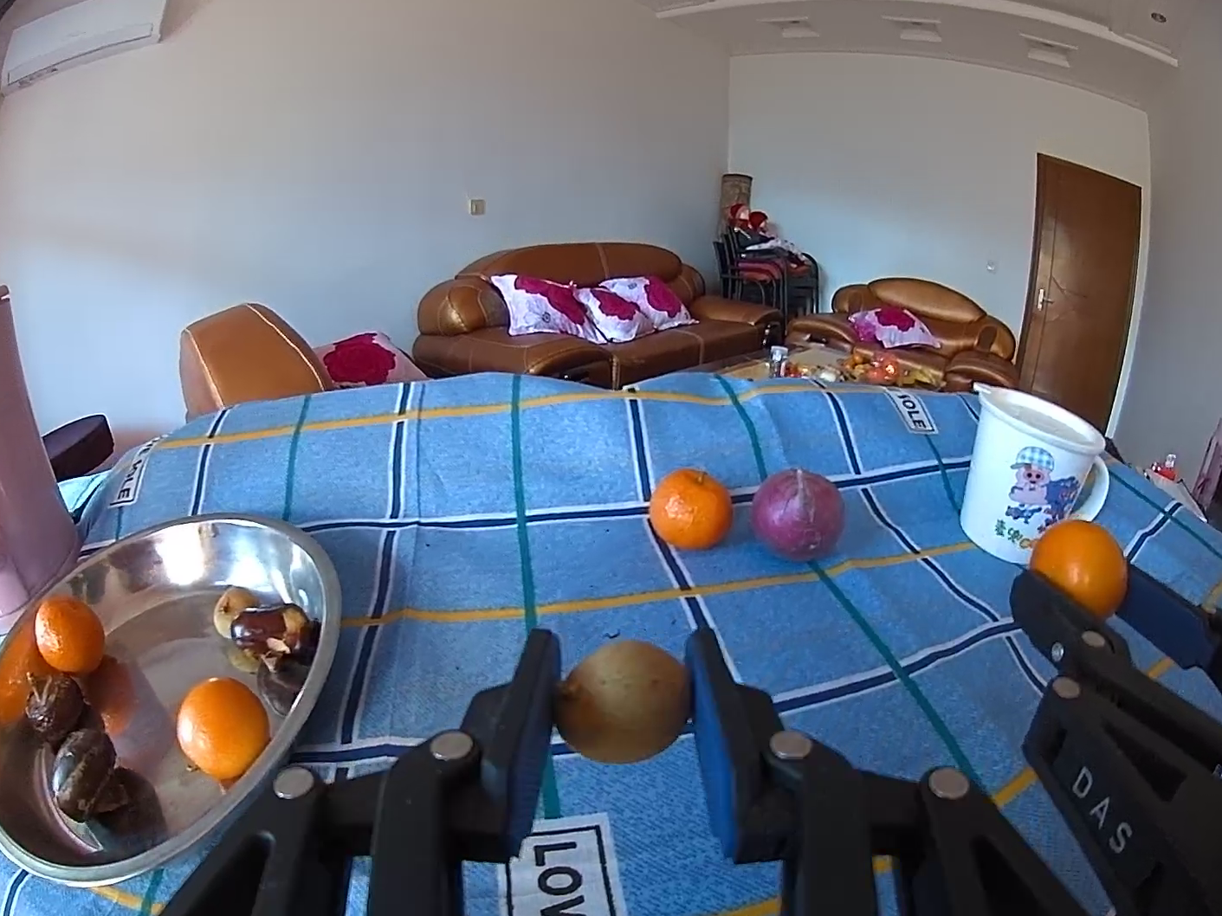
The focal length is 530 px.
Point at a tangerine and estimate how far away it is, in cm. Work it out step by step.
Position in the image: (691, 508)
Endpoints: (649, 509), (732, 509)
Span in pixels = 732 - 649 = 83 px
Real span ≈ 4.6 cm
Depth = focal length × real span / span in pixels = 530 × 4.6 / 83 = 29.4 cm
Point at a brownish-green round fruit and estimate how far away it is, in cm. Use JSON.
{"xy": [624, 704], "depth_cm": 10.0}
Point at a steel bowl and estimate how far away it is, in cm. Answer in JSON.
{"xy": [205, 547], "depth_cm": 23.6}
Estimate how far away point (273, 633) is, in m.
0.19
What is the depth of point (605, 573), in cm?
27.5
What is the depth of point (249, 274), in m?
1.70
